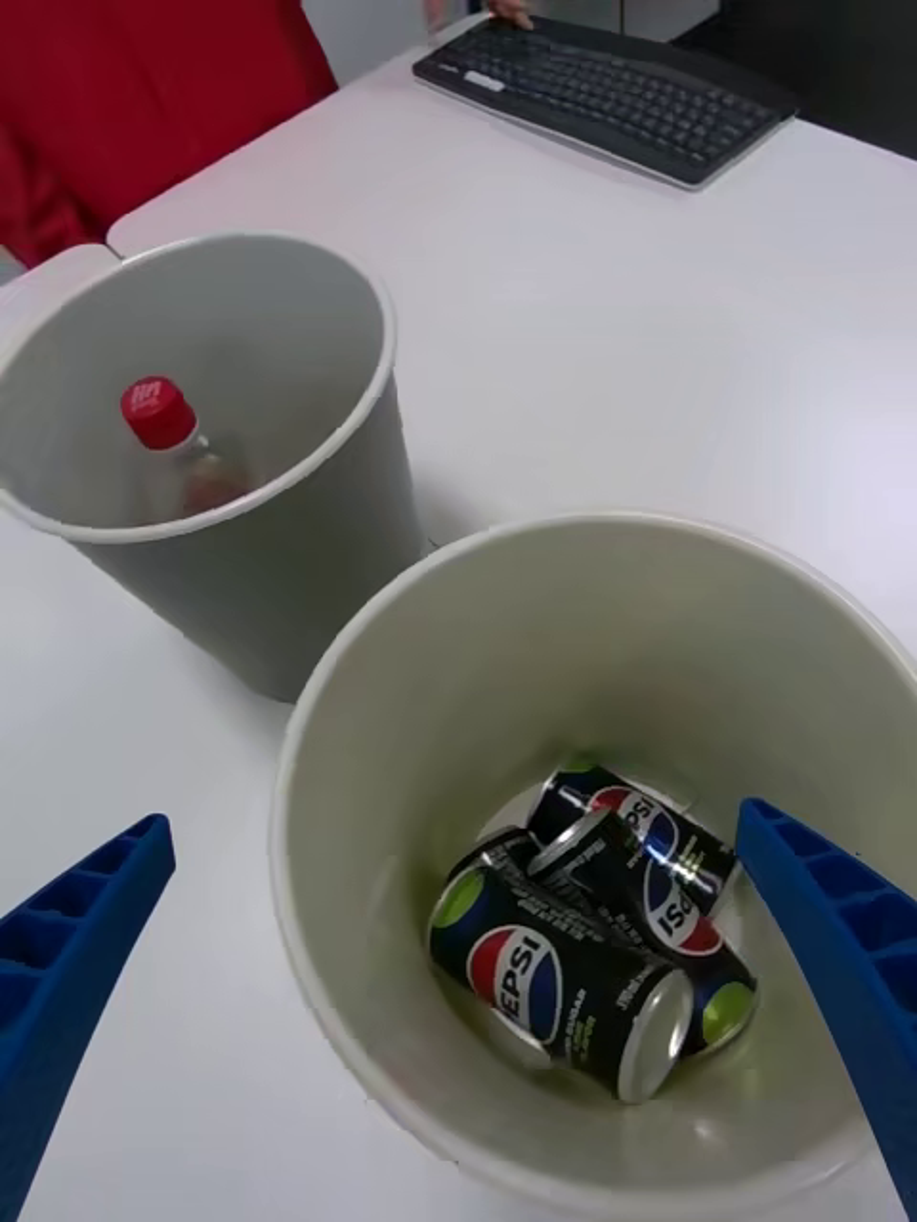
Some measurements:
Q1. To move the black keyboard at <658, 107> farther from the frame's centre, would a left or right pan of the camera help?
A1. left

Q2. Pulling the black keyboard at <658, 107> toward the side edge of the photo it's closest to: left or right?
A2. right

